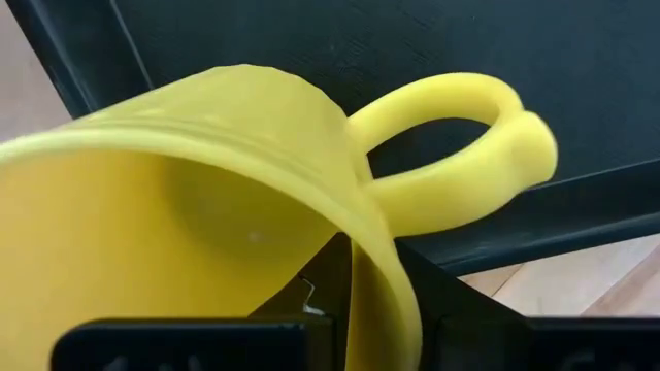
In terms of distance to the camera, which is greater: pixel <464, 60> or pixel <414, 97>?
Pixel <464, 60>.
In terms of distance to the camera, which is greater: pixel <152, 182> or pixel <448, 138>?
Pixel <448, 138>.
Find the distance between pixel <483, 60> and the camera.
14.2 centimeters.
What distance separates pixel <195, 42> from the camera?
13.4 centimeters.
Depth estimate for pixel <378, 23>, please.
13.5 centimeters.
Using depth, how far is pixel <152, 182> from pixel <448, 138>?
12.7 centimeters.
